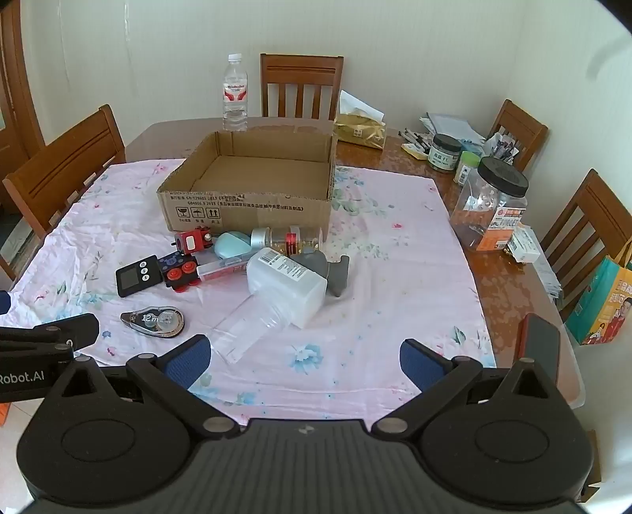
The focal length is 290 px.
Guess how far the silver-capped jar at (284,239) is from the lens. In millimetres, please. 387 millimetres.
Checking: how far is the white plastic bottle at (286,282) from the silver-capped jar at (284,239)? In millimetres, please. 100 millimetres.
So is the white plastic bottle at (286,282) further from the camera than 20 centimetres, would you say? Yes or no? Yes.
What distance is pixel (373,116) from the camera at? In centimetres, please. 61.7 centimetres.
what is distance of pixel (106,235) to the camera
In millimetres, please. 417 millimetres.
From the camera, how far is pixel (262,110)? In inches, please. 50.7 inches.
